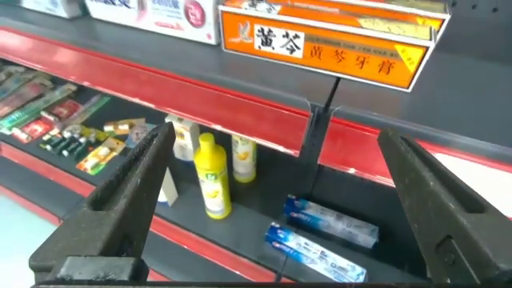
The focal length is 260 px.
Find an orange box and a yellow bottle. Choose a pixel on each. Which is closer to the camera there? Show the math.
Orange box: pixel (366, 46), depth ~ 22.5 cm
Yellow bottle: pixel (210, 162), depth ~ 46.9 cm
Comparison: 22.5 < 46.9
Answer: orange box
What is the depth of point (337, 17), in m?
0.233
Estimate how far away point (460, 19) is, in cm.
35.6
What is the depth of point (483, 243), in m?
0.069
